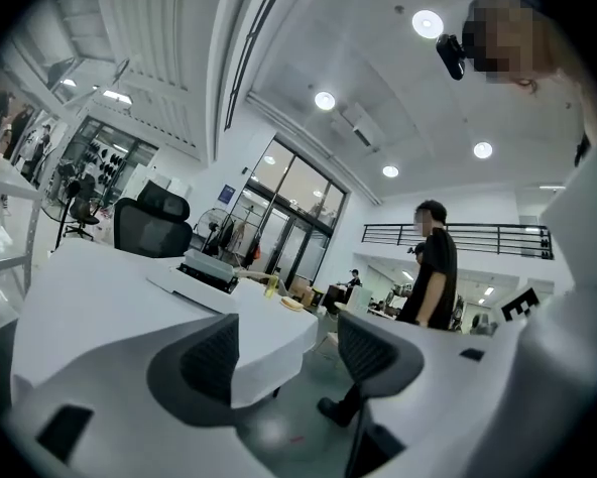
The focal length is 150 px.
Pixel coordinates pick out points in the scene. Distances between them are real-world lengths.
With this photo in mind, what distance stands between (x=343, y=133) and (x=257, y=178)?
303.2 centimetres

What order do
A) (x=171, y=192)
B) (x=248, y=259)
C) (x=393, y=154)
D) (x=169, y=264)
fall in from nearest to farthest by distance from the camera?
1. (x=169, y=264)
2. (x=171, y=192)
3. (x=248, y=259)
4. (x=393, y=154)

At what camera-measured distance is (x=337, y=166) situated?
5099mm

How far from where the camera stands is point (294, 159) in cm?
485.4

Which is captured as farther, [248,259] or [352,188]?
[352,188]

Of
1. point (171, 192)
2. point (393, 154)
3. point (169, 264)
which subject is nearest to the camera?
point (169, 264)

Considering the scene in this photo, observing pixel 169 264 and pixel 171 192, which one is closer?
pixel 169 264

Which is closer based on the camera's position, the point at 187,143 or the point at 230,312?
the point at 230,312

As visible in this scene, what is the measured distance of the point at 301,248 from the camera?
5071mm

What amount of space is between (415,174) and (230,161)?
20.347 feet

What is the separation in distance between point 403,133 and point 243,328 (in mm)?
5877

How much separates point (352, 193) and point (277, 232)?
3406mm

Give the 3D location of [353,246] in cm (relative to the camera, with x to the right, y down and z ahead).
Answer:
(217.3, 29.7, 586.8)

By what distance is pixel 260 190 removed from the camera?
4.21 m

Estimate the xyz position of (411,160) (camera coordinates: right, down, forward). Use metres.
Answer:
(3.931, -2.687, 4.287)

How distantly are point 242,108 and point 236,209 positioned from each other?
3090mm

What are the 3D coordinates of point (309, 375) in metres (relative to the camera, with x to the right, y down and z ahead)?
(0.119, 1.330, 1.187)

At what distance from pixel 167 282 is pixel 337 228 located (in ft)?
18.21

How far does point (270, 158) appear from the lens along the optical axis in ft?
14.38

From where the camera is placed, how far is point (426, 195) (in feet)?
15.08

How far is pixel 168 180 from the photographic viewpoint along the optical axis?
250.6cm

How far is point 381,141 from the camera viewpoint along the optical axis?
3.88 metres

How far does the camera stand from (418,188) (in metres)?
5.02
